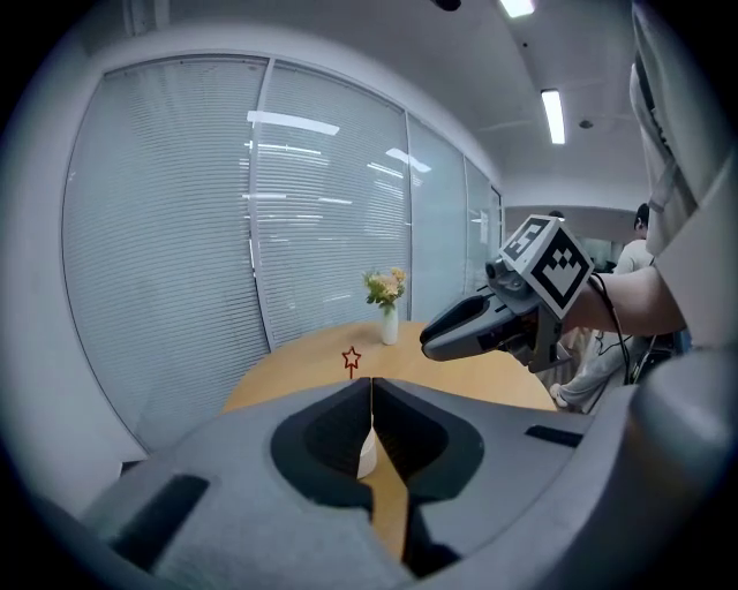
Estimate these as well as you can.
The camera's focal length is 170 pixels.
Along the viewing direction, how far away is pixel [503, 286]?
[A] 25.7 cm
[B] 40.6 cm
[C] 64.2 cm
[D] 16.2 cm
D
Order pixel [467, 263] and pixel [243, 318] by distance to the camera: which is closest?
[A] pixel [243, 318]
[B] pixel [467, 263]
A
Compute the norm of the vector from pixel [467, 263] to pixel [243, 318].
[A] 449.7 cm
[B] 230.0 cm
B
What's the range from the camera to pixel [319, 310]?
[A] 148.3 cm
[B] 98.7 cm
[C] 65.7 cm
B
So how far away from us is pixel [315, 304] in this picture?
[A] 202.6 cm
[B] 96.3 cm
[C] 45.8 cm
B
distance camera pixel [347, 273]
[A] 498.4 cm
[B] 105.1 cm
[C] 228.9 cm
B
